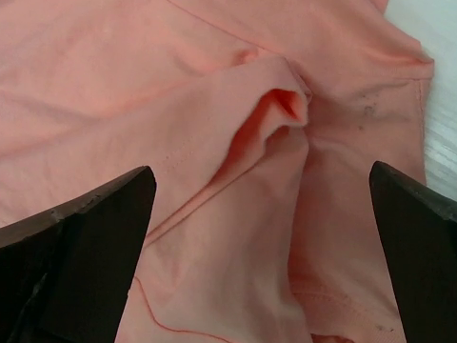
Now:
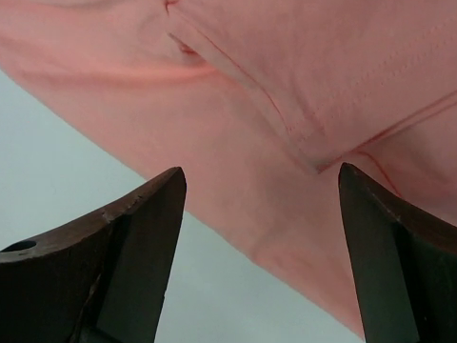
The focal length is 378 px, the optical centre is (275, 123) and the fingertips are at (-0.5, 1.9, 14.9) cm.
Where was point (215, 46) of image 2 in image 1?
out of view
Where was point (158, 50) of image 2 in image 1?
out of view
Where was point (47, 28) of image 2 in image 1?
out of view
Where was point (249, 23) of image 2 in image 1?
[12, 187]
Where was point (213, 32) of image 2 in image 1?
out of view
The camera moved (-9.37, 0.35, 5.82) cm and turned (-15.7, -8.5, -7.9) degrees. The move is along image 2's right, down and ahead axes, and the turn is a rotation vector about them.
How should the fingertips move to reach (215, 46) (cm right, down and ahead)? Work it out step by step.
Match in image 1: out of view, so can't triangulate
Depth by eye ~ 17.1 cm
Right of the camera = (x - centre x) * depth / focal length = (215 - 275) * 17.1 / 378 = -2.7 cm
Down from the camera = (y - centre y) * depth / focal length = (46 - 123) * 17.1 / 378 = -3.5 cm
Offset = (right, down, depth) - fingertips = (-2.7, -3.5, 17.1) - (-0.5, 1.9, 14.9) = (-2.2, -5.4, 2.2) cm
Between the fingers? no
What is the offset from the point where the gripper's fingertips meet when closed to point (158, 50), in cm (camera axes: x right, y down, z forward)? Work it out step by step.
Match in image 1: out of view, so can't triangulate
Depth by eye ~ 19.6 cm
Right of the camera = (x - centre x) * depth / focal length = (158 - 275) * 19.6 / 378 = -6.1 cm
Down from the camera = (y - centre y) * depth / focal length = (50 - 123) * 19.6 / 378 = -3.8 cm
Offset = (right, down, depth) - fingertips = (-6.1, -3.8, 19.6) - (-0.5, 1.9, 14.9) = (-5.6, -5.7, 4.7) cm
Between the fingers? no
